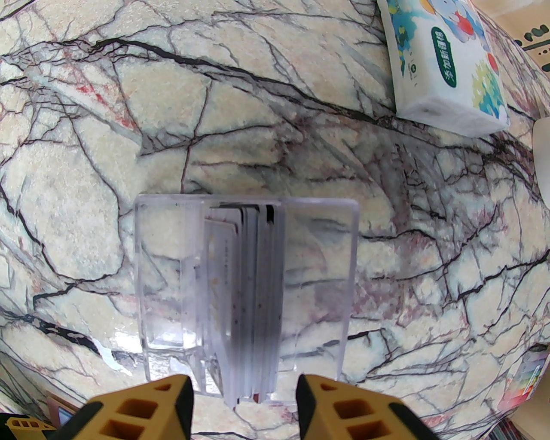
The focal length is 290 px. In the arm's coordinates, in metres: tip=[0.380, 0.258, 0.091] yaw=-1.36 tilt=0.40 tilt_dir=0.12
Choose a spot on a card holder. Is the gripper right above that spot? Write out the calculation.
Card holder: at (245, 285)
Spot straight below the gripper: (252, 336)
Error right in the image ≈ -0.002 m
Error up in the image ≈ 0.023 m
Image right, in the arm's axes = (cos(yaw), sin(yaw)) = (cos(-1.36), sin(-1.36)) = (0.209, -0.978)
Image up, in the arm's axes = (-sin(yaw), cos(yaw)) = (0.978, 0.209)
Move = error right × image right + error up × image up = -0.002 × (0.209, -0.978) + 0.023 × (0.978, 0.209) = (0.022, 0.007) m
New position = tip + move = (0.380, 0.258) + (0.022, 0.007) = (0.402, 0.265) m
Distance to move = √(0.022² + 0.007²) = 0.023 m
Lined up (within 0.02 m)? 0.023 ≥ 0.02, so no
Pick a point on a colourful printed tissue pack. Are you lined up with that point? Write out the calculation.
Colourful printed tissue pack: at (447, 86)
Spot straight below the gripper: (252, 336)
Error right in the image ≈ 0.119 m
Error up in the image ≈ 0.125 m
Image right, in the arm's axes = (cos(yaw), sin(yaw)) = (cos(-1.36), sin(-1.36)) = (0.209, -0.978)
Image up, in the arm's axes = (-sin(yaw), cos(yaw)) = (0.978, 0.209)
Move = error right × image right + error up × image up = 0.119 × (0.209, -0.978) + 0.125 × (0.978, 0.209) = (0.147, -0.090) m
New position = tip + move = (0.380, 0.258) + (0.147, -0.090) = (0.527, 0.168) m
Distance to move = √(0.147² + (-0.090)²) = 0.172 m
Lined up (within 0.02 m)? 0.172 ≥ 0.02, so no
